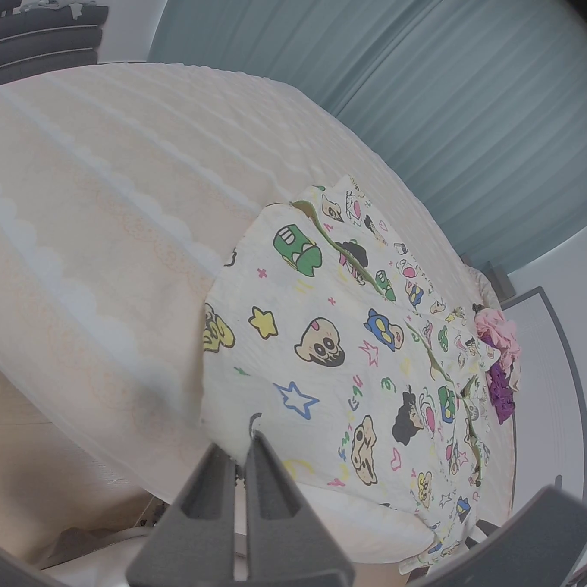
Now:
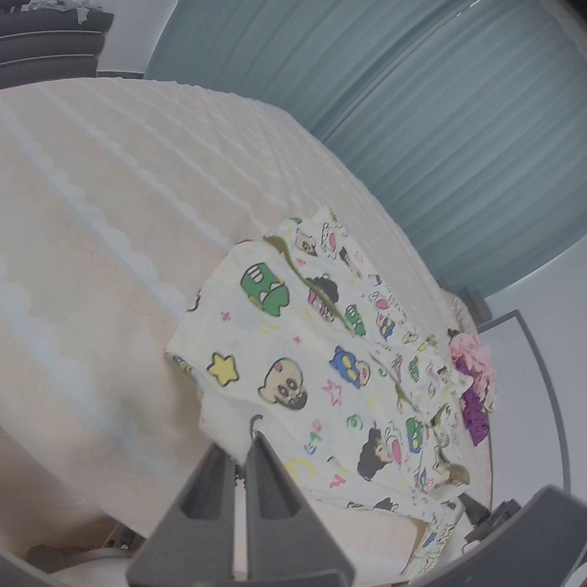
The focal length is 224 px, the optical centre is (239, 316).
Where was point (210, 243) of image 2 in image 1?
[239, 207]
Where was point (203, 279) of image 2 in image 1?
[236, 240]
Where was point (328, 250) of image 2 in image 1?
[353, 217]
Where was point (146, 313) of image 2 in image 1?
[183, 271]
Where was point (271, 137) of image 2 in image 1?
[285, 112]
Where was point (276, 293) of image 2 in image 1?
[309, 254]
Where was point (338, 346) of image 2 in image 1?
[372, 309]
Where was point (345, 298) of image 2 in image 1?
[374, 263]
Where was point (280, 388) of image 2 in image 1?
[317, 347]
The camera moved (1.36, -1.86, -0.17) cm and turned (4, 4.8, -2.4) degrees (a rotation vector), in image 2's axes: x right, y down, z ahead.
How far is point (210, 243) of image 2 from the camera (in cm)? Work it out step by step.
In image 1: (239, 207)
Lens distortion: too large to triangulate
Depth ≈ 19.1 cm
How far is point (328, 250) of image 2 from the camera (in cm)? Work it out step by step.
In image 1: (353, 217)
Lens distortion: too large to triangulate
Depth ≈ 30.9 cm
